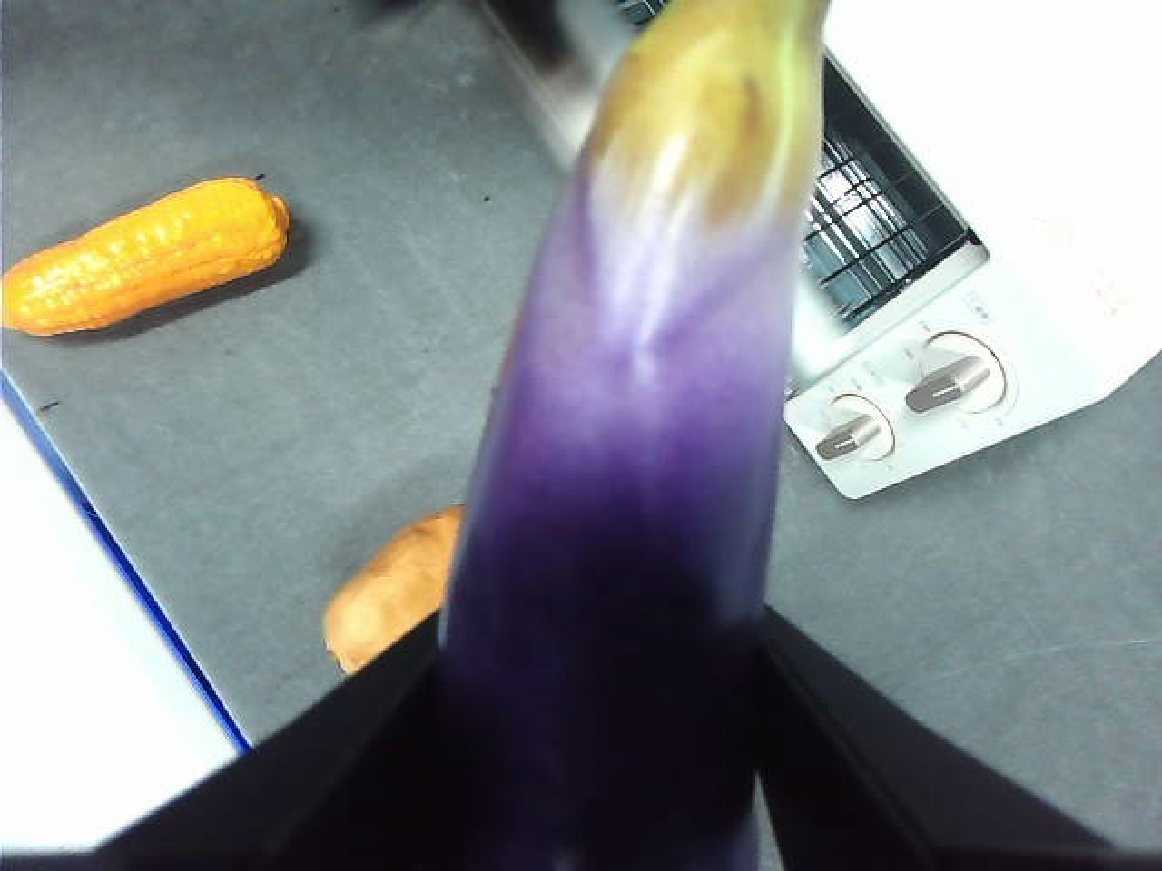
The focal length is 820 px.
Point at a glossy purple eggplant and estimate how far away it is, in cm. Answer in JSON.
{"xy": [636, 510], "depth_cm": 8.0}
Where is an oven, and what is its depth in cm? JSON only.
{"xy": [981, 273], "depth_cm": 30.3}
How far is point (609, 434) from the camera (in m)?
0.079
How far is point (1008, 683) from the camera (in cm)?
47.5
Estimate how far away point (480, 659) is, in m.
0.084
